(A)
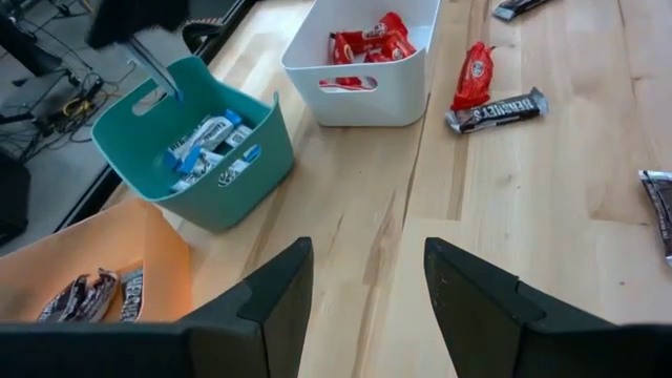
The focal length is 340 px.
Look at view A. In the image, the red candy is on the right.
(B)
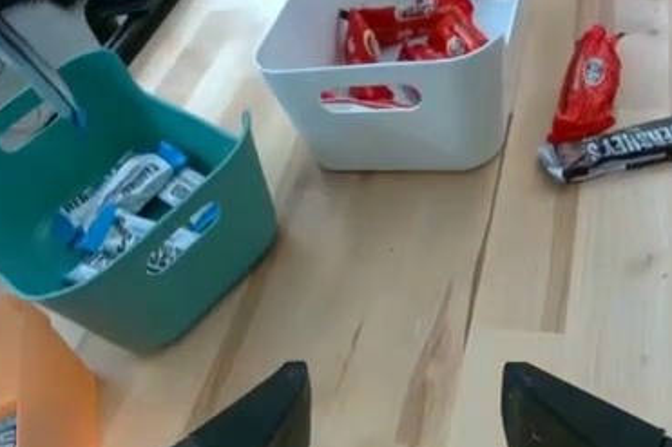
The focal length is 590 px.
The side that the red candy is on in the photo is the right.
